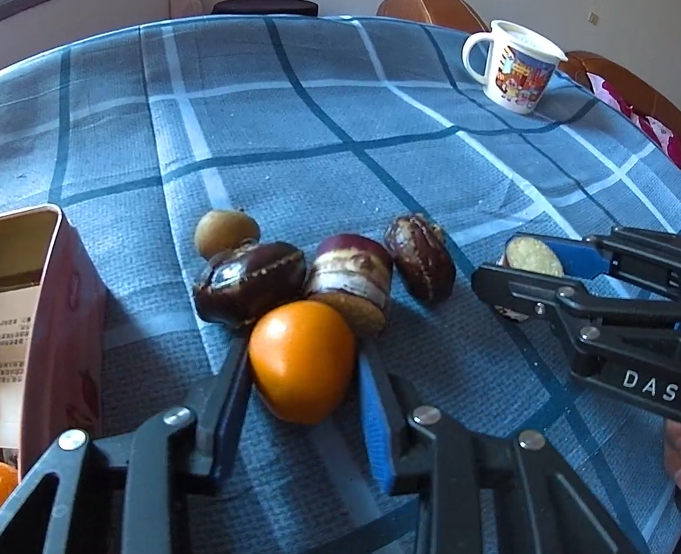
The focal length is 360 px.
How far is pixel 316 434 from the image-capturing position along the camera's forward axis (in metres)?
0.116

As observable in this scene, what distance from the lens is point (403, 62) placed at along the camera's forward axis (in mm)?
345

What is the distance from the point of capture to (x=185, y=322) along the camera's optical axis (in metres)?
0.136

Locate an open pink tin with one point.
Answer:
(62,302)

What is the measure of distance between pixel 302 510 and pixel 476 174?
0.781 ft

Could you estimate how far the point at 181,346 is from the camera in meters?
0.129

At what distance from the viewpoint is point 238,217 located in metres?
0.149

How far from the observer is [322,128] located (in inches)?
9.91

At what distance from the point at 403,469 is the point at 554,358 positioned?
0.413 ft

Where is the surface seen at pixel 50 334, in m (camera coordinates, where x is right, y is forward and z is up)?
(-0.086, 0.080, -0.019)

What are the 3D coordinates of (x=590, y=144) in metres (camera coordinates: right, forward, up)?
(0.309, 0.332, 0.151)

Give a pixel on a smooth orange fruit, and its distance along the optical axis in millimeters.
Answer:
(301, 361), 99 millimeters

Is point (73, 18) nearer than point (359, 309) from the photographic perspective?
No

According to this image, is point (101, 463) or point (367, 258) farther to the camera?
point (367, 258)

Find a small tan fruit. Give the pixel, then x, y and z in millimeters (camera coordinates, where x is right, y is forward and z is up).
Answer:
(226,232), at (-48, 144, 18)

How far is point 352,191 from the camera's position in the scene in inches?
8.17

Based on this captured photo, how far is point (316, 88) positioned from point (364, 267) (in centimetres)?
23.3

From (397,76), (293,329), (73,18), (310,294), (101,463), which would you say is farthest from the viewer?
(73,18)

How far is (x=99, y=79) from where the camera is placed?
0.218m

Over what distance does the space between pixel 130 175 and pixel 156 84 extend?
11.4 centimetres
